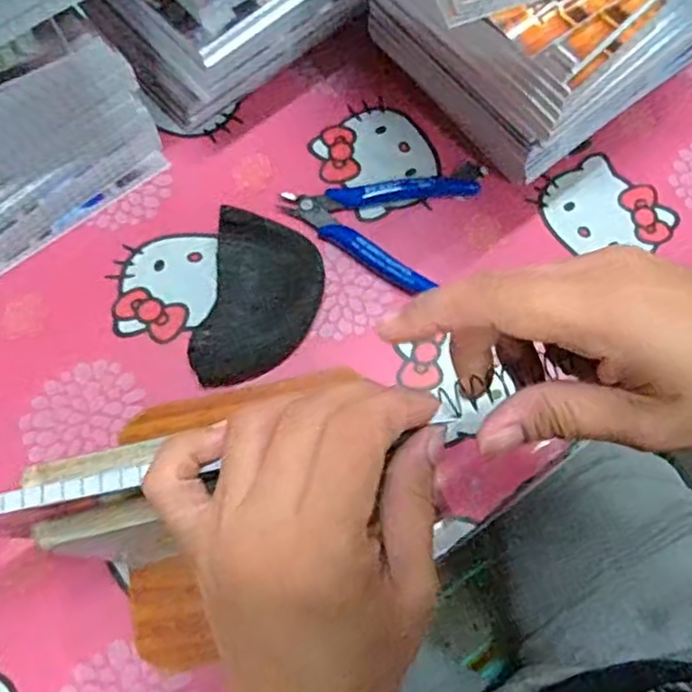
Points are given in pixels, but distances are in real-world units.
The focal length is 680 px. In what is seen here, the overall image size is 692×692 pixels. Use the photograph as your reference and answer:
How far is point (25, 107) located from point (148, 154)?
0.290ft

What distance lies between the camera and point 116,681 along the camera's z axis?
1.171 feet

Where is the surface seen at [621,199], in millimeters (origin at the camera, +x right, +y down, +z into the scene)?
(183, -97, 432)

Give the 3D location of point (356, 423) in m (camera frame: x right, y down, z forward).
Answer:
(0.004, 0.023, 0.205)

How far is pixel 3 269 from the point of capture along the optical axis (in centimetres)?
42.9

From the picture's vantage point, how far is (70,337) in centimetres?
41.6

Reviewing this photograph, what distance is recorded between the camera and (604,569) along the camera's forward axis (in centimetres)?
45.8

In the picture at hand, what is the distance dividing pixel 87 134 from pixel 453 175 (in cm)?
22.4

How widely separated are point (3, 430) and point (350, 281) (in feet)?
0.699

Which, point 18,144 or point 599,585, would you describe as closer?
point 18,144

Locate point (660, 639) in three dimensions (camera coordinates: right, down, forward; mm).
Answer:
(205, 188, 432)

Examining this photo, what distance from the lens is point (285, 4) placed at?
381 mm

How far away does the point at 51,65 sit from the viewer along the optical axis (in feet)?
1.160

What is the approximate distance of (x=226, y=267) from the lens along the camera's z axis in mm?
408

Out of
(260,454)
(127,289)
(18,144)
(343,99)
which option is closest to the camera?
(260,454)

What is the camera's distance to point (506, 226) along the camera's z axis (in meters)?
0.429

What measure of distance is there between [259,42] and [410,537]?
0.298 m

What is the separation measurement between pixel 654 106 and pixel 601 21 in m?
0.207

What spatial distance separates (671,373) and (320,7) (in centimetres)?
31.6

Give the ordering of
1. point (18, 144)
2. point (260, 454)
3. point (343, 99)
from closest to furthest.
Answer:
1. point (260, 454)
2. point (18, 144)
3. point (343, 99)

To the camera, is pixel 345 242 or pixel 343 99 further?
pixel 343 99

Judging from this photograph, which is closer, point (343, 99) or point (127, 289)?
point (127, 289)

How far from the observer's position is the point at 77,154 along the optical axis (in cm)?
41.2
